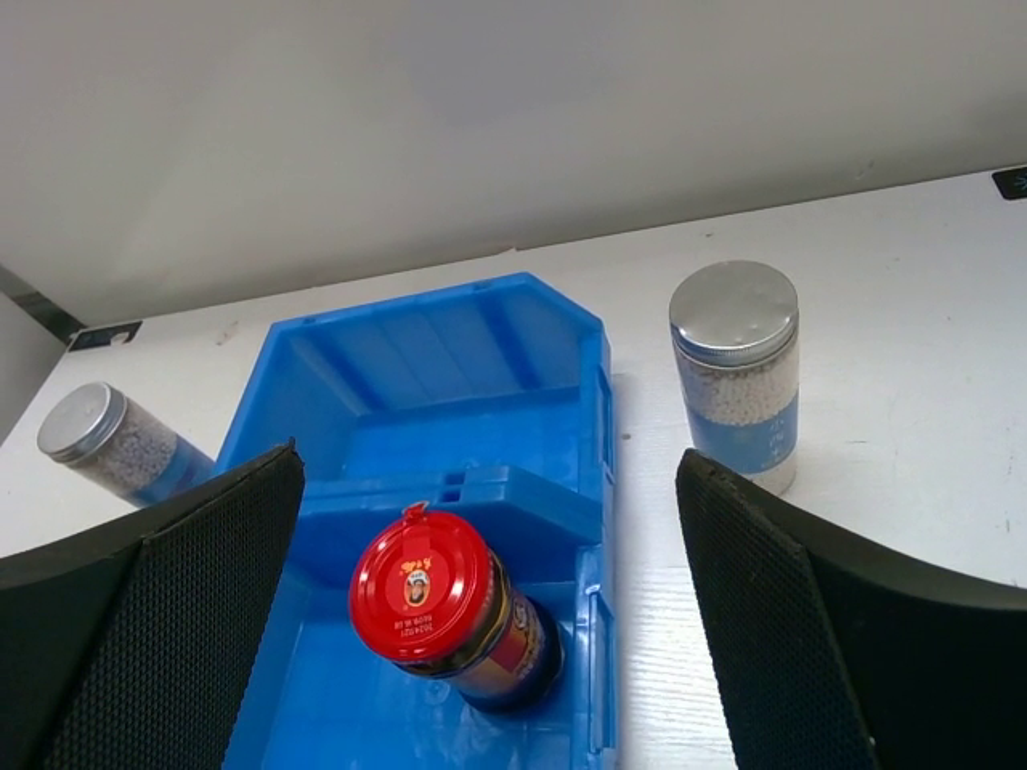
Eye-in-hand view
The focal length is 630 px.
- I'm curious how wide the red-lidded jar @ x=437, y=605 is. Give it in centimeters. Reply in plain English.
- Approximately 5.8 cm.
- Find the depth of the red-lidded jar @ x=437, y=605. Give it in centimeters. Reply in plain English.
- About 25.8 cm.
